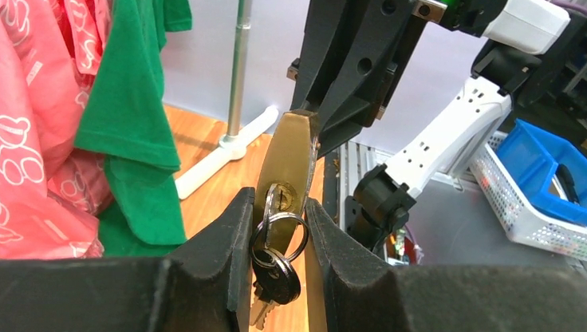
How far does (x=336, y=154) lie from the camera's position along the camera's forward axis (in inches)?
32.75

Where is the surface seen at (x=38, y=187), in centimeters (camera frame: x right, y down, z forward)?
(-23.0, 1.9, 30.2)

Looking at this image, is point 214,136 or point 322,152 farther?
point 214,136

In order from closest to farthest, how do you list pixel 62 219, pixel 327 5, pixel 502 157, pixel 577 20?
pixel 327 5
pixel 62 219
pixel 577 20
pixel 502 157

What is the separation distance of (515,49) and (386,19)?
15.95 inches

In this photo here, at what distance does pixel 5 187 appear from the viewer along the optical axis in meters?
0.298

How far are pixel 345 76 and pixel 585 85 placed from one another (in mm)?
5351

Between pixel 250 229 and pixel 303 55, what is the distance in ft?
0.391

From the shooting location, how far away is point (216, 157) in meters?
0.659

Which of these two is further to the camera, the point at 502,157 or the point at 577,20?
the point at 502,157

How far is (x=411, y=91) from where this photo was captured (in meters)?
0.776

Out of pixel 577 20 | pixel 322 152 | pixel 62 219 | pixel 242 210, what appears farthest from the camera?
pixel 577 20

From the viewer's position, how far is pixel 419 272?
4.1cm

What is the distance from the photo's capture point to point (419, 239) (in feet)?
2.186

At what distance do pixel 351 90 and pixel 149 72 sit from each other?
202 millimetres

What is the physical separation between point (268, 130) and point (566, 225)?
63.5cm

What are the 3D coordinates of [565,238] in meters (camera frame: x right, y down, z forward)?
(0.540, 0.144, 0.692)

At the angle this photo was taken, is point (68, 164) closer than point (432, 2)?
No

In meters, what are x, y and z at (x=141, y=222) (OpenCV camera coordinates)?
(-0.213, 0.079, 0.477)

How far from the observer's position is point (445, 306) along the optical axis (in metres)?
0.036

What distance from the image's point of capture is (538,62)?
0.475 m

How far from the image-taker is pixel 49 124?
332 mm

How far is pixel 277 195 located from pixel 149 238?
0.406m
